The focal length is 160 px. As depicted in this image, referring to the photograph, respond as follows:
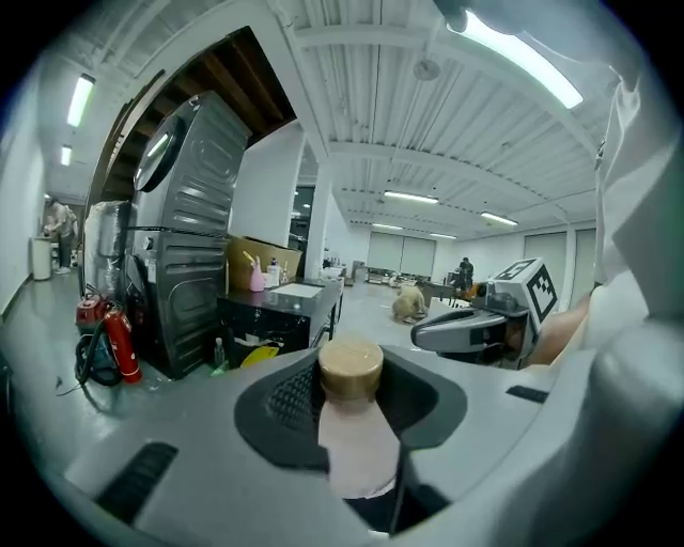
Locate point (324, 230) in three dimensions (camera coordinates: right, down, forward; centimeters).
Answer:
(-33.1, -69.4, 263.5)

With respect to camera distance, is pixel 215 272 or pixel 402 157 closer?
pixel 215 272

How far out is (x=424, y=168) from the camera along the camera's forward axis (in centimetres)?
244.6

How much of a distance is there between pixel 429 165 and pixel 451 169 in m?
0.384

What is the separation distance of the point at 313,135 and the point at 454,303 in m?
3.156

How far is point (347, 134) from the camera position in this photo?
6.407ft

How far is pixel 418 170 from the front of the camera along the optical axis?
2.557 meters

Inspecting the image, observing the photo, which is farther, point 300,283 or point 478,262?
point 478,262

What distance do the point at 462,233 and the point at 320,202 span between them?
4.490 metres

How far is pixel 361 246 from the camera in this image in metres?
4.935

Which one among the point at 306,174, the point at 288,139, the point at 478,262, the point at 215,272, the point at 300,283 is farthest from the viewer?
the point at 478,262

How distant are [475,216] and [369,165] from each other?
3.362 meters

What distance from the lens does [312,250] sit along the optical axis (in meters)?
2.607

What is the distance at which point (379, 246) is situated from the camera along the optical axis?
15.993 ft

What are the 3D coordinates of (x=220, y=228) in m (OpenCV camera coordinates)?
(-0.822, -0.291, 0.903)

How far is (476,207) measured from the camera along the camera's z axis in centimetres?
330.1

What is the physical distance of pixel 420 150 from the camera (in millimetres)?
2019
